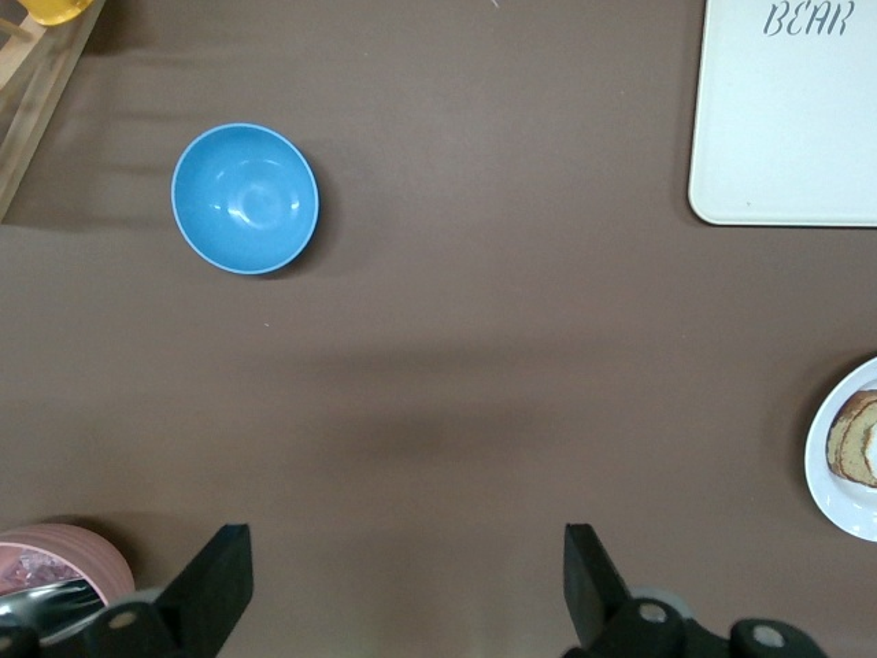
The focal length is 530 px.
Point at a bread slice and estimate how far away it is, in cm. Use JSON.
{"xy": [851, 451], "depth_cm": 55.2}
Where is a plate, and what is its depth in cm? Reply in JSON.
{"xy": [844, 501], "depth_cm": 58.1}
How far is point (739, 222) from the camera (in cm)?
53.8
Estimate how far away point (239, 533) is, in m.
0.143
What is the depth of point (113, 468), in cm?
58.7
